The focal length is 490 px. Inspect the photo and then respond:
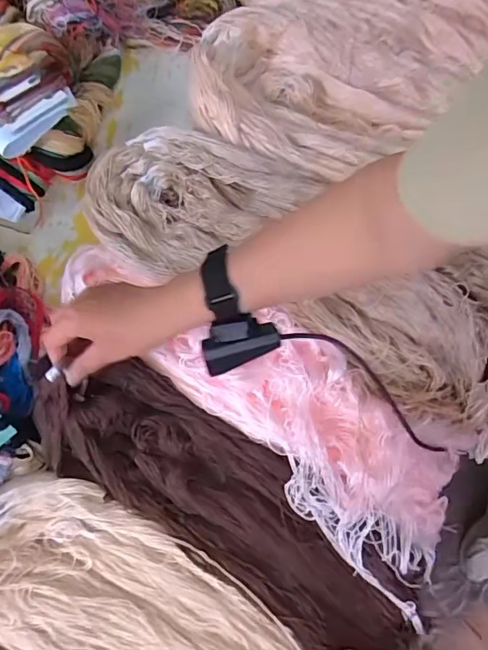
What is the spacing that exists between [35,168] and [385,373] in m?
0.480

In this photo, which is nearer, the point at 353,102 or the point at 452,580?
the point at 353,102

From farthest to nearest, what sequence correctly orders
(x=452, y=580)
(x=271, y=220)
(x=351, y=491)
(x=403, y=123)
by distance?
(x=452, y=580) > (x=403, y=123) > (x=271, y=220) > (x=351, y=491)

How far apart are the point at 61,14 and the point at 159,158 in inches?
9.20

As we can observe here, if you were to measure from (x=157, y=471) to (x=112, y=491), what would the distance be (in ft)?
0.159

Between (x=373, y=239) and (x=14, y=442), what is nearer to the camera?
(x=373, y=239)

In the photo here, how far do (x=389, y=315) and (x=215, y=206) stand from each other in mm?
234

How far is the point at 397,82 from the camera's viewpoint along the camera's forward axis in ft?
1.996

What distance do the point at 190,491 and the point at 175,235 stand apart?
28.5cm

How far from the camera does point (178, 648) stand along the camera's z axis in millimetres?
482

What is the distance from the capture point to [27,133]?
1.824ft

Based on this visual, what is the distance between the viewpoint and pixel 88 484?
52.2 cm

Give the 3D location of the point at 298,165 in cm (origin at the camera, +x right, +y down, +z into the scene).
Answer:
(6.5, -19.2, 56.7)

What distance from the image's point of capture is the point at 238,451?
52.3cm

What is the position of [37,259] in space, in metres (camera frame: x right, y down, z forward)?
(-0.267, -0.088, 0.632)

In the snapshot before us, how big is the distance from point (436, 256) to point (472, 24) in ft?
1.556

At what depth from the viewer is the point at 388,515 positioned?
49.1 cm

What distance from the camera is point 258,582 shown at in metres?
0.496

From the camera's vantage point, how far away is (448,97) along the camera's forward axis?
603 millimetres

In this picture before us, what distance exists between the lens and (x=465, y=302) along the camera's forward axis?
0.499 meters

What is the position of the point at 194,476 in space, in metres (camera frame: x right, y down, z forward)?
(-0.051, 0.156, 0.519)

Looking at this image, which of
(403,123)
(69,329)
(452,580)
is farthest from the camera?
(452,580)

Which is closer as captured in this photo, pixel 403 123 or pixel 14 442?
pixel 14 442
